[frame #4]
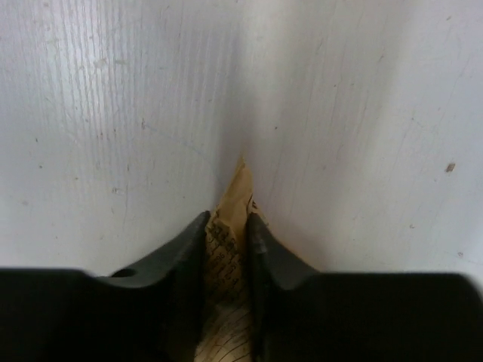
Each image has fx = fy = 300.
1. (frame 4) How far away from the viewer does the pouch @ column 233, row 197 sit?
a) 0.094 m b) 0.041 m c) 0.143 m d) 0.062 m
c)
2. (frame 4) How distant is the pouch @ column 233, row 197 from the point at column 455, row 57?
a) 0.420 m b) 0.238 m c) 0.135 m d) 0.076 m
c)
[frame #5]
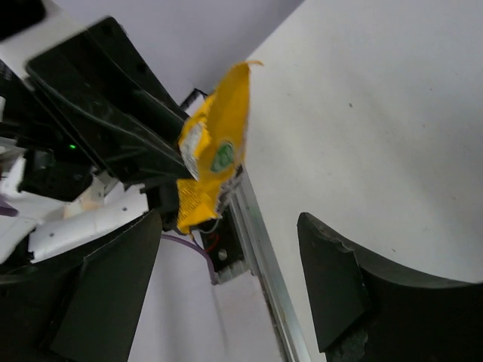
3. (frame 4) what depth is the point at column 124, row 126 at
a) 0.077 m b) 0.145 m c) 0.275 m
b)
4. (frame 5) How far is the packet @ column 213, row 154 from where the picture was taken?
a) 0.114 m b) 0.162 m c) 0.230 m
b)
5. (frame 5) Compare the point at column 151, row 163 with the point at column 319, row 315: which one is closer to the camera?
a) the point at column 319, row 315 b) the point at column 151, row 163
a)
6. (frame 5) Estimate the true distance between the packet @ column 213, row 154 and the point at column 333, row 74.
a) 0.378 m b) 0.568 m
a)
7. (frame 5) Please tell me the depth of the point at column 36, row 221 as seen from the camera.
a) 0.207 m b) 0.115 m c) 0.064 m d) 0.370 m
d)
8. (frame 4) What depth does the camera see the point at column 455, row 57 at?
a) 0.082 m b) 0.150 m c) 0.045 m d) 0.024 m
b)
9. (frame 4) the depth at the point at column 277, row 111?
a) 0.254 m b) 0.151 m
b)
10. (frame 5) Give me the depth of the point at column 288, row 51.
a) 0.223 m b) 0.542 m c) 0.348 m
b)
